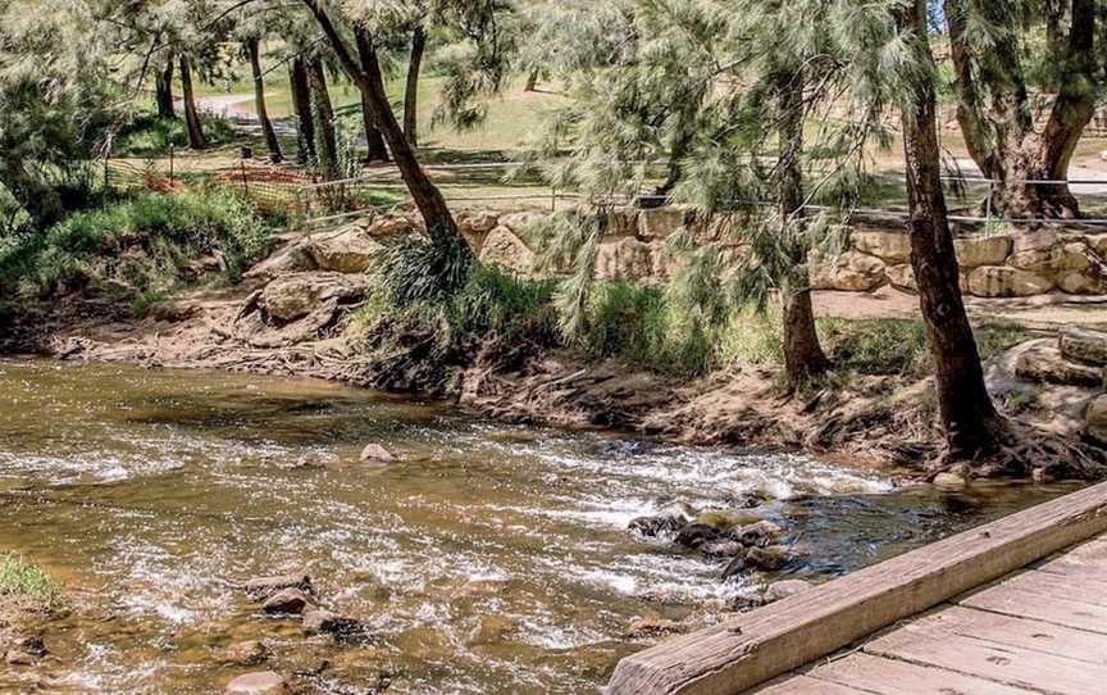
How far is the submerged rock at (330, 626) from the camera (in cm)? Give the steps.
Endpoints: (302, 617), (366, 632)
Physical span ≈ 37.8 cm
Span in pixels = √((366 − 302)² + (632 − 617)²) = 66 px
Focal length ≈ 1280 px
Distance = focal length × physical span / span in pixels = 1280 × 37.8 / 66 = 733.1 cm
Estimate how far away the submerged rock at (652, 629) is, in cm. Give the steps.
Endpoints: (626, 628), (687, 626)
Physical span ≈ 36.1 cm
Span in pixels = √((687 − 626)² + (628 − 626)²) = 61 px
Distance = focal length × physical span / span in pixels = 1280 × 36.1 / 61 = 757.5 cm
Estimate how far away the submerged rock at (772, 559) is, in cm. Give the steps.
Endpoints: (744, 558), (794, 558)
Physical span ≈ 34.2 cm
Span in pixels = 794 − 744 = 50 px
Distance = focal length × physical span / span in pixels = 1280 × 34.2 / 50 = 875.5 cm
